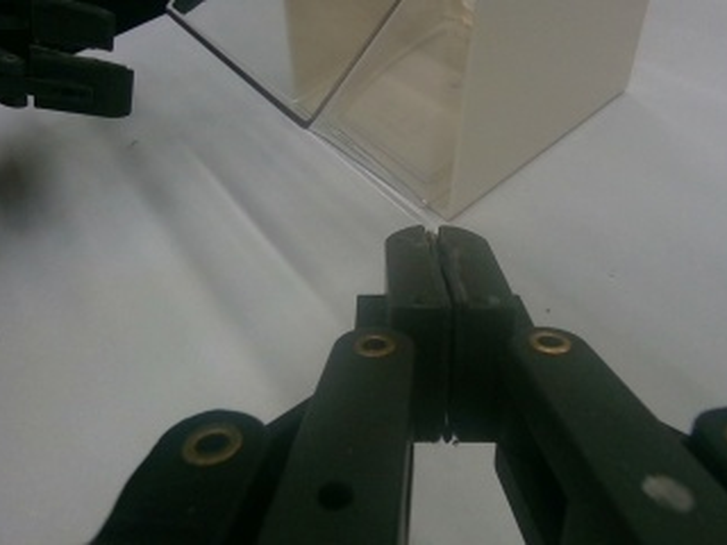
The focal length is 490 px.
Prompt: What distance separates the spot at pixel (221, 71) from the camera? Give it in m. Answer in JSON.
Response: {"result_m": 0.334}

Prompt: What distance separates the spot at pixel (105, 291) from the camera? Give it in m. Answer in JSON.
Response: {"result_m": 0.233}

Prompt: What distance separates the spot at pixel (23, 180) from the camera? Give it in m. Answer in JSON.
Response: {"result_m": 0.298}

